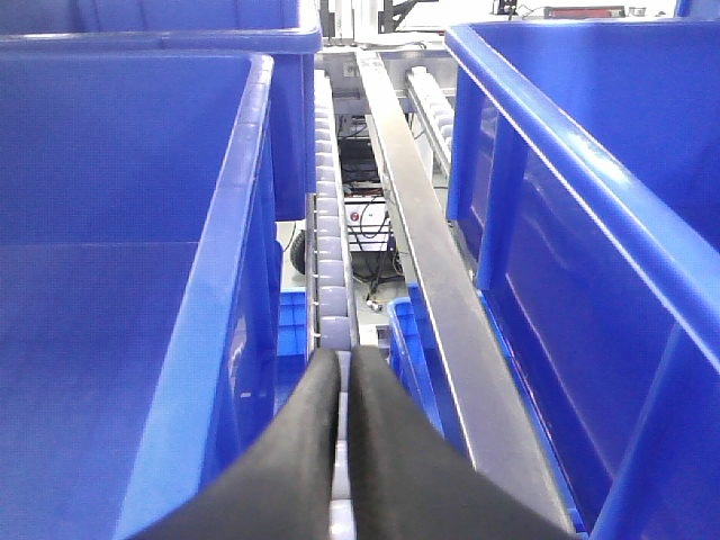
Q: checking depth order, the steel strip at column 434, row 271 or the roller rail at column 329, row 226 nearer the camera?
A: the steel strip
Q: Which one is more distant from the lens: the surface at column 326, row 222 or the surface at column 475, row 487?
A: the surface at column 326, row 222
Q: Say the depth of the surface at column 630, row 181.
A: 209 mm
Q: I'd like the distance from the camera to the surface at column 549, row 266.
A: 307 mm
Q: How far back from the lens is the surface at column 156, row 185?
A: 435 mm
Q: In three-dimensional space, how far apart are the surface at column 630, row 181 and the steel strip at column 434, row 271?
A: 148 mm
